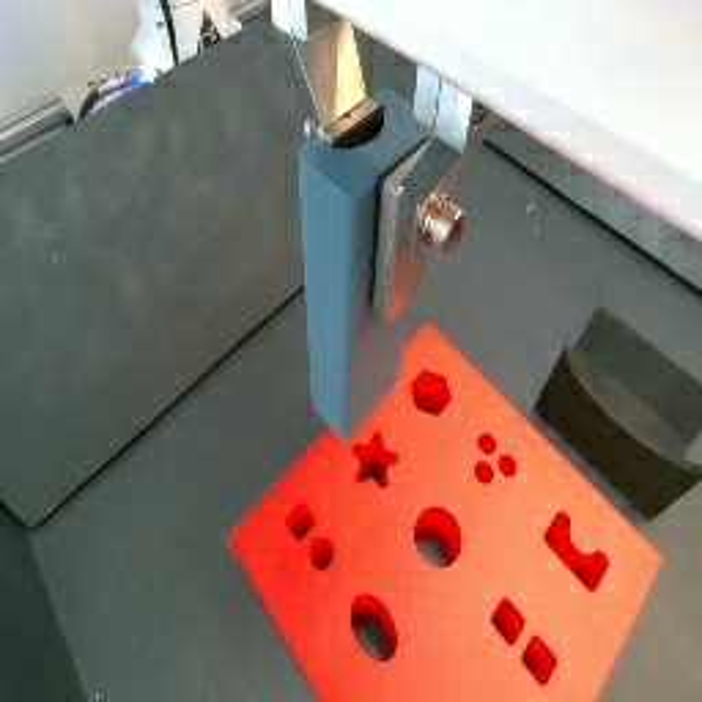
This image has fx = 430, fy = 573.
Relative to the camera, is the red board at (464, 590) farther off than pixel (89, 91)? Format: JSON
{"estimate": false}
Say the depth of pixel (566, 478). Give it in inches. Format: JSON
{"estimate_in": 13.3}
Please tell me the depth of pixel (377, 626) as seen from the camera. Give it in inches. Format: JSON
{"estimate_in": 13.0}
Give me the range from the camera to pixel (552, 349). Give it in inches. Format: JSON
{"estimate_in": 17.8}
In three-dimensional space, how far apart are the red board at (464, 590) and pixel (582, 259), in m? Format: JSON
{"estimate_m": 0.355}
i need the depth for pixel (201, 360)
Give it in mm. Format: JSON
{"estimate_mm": 436}
